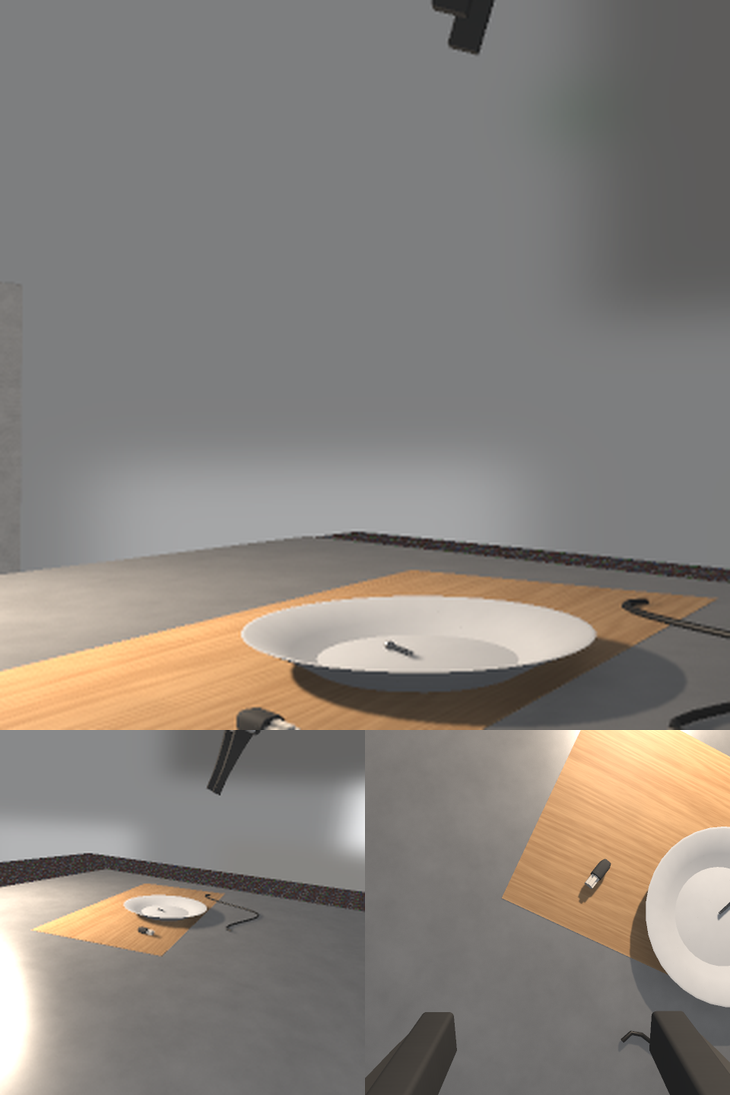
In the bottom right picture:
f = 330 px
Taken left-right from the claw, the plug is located 60 mm right.
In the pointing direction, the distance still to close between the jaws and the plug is 329 mm.
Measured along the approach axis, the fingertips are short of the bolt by 348 mm.
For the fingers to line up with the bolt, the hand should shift 236 mm right.
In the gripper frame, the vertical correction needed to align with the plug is 6 mm up.
